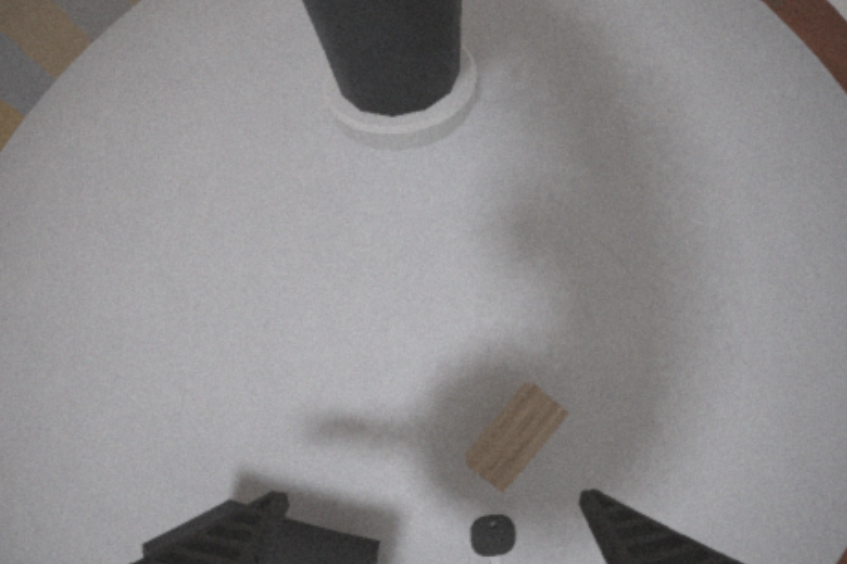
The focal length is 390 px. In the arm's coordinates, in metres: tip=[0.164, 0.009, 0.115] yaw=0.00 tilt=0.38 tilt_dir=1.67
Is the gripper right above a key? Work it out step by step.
Key: pixel (494, 542)
Where the gripper would land: (439, 460)
Error right in the image ≈ 0.028 m
Error up in the image ≈ -0.044 m
Image right, in the arm's axes = (cos(yaw), sin(yaw)) = (cos(0.00), sin(0.00)) = (1.000, 0.000)
Image up, in the arm's axes = (-sin(yaw), cos(yaw)) = (0.000, 1.000)
Move = error right * image right + error up * image up = 0.028 * (1.000, 0.000) + (-0.044) * (0.000, 1.000) = (0.028, -0.044) m
Target = tip + move = (0.164, 0.009) + (0.028, -0.044) = (0.192, -0.035) m
Distance to move = sqrt(0.028^2 + (-0.044)^2) = 0.052 m
Lined up (within 0.02 m)? 0.052 >= 0.02, so no
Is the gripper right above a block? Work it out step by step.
Block: pixel (516, 436)
Where the gripper would land: (439, 460)
Error right in the image ≈ 0.033 m
Error up in the image ≈ 0.015 m
Image right, in the arm's axes = (cos(yaw), sin(yaw)) = (cos(0.00), sin(0.00)) = (1.000, 0.000)
Image up, in the arm's axes = (-sin(yaw), cos(yaw)) = (0.000, 1.000)
Move = error right * image right + error up * image up = 0.033 * (1.000, 0.000) + 0.015 * (0.000, 1.000) = (0.033, 0.015) m
Target = tip + move = (0.164, 0.009) + (0.033, 0.015) = (0.197, 0.024) m
Distance to move = sqrt(0.033^2 + 0.015^2) = 0.036 m
Lined up (within 0.02 m)? 0.036 >= 0.02, so no
